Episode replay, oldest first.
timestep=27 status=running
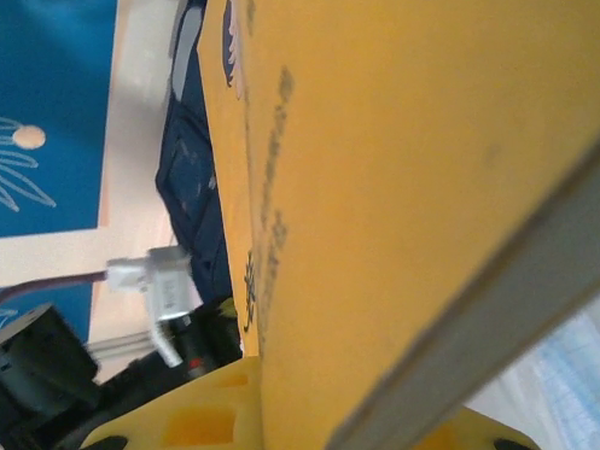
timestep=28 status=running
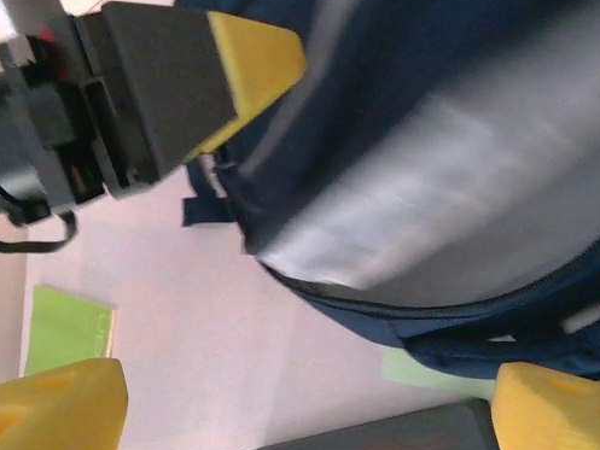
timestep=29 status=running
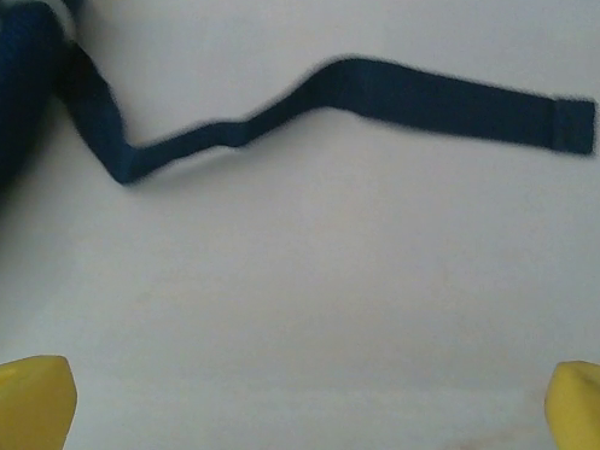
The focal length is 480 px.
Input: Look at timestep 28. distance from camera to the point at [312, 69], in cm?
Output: The distance between the lens and the point at [312, 69] is 27.2 centimeters.
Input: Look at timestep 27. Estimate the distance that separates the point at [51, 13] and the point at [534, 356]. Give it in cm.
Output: The actual distance between the point at [51, 13] and the point at [534, 356] is close to 52.6 centimeters.
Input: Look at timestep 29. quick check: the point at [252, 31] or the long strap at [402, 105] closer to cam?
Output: Out of the point at [252, 31] and the long strap at [402, 105], closest to the camera is the long strap at [402, 105].
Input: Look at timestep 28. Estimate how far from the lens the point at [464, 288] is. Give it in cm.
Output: Along the camera's viewing axis, the point at [464, 288] is 22.8 centimeters out.
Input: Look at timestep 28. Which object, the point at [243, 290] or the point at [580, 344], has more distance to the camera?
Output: Looking at the point at [243, 290] and the point at [580, 344], the one further back is the point at [243, 290].
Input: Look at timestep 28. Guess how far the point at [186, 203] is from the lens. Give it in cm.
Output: The distance from the camera to the point at [186, 203] is 46.8 centimeters.
